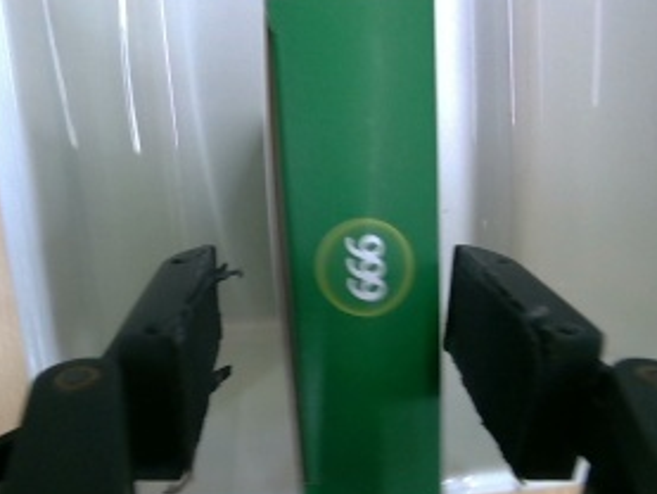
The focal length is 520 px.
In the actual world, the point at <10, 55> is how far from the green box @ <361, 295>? 199 mm
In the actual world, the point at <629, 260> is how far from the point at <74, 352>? 263 mm
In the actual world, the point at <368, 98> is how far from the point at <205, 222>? 150 mm
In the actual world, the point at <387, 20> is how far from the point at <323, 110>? 18 mm
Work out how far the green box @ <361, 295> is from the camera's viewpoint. 96 mm
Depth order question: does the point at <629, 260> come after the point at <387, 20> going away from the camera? yes
